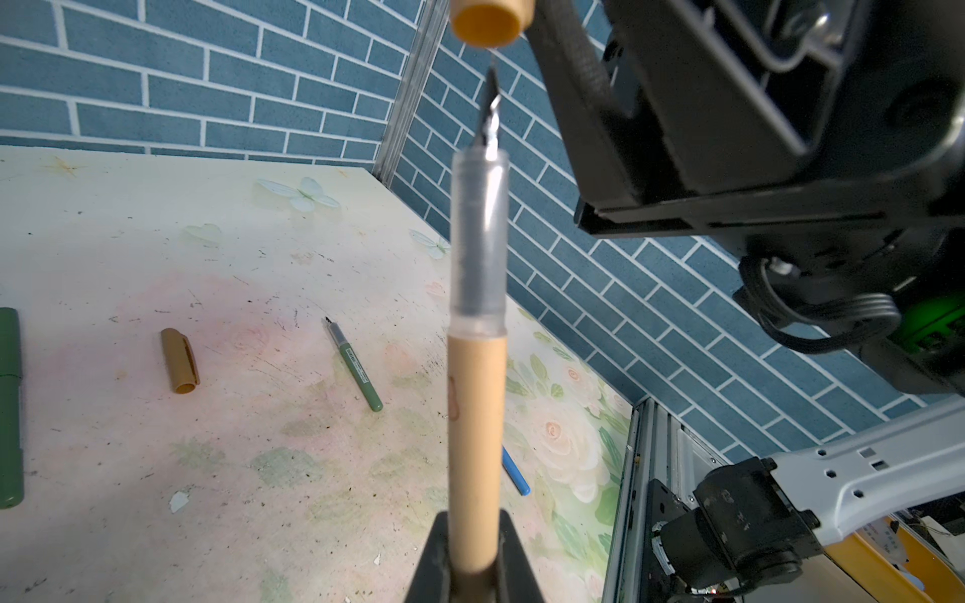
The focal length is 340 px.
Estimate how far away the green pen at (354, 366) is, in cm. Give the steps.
True size ~ 11.7 cm
Opposite edges: (329, 318), (378, 410)
Size in pixels = sqrt((378 - 329)**2 + (410 - 318)**2) = 104 px
Depth = focal length * true size / size in pixels = 340 * 11.7 / 104 = 38.2 cm
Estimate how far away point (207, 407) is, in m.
0.269
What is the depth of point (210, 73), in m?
0.432
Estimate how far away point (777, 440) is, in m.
0.581
